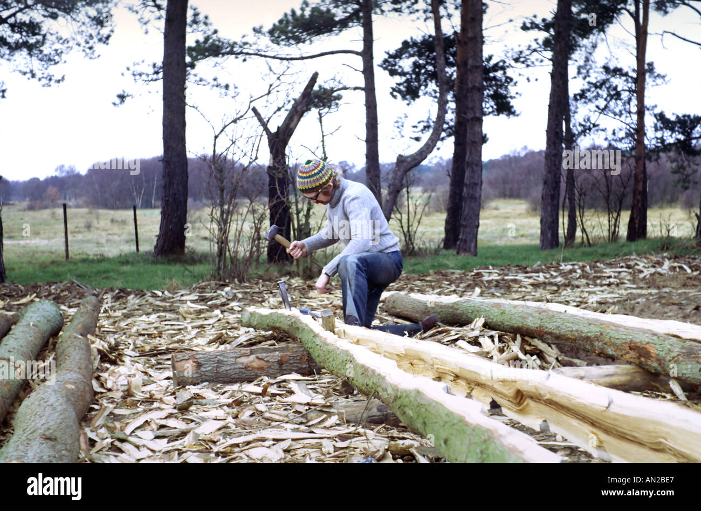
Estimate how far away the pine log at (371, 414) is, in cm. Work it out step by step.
Edge pixels: (336, 413), (395, 414)
Real size ≈ 34.4 cm
Size in pixels = sqrt((395 - 336)^2 + (414 - 413)^2) = 59 px
Focal length ≈ 530 px
Distance from the camera = focal length * real size / size in pixels = 530 * 34.4 / 59 = 309.0 cm
